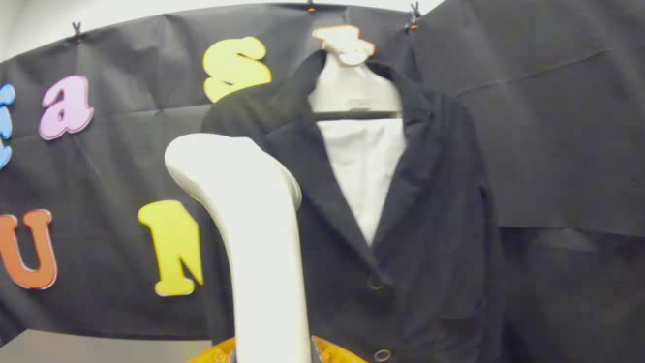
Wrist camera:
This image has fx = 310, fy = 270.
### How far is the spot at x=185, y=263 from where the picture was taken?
75.1 centimeters

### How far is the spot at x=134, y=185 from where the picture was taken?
72.4 centimeters

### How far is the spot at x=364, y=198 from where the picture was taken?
38.4 centimeters

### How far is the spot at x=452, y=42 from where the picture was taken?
75.8 centimeters

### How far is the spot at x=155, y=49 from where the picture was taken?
74.4 centimeters

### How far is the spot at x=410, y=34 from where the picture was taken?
97.8 centimeters

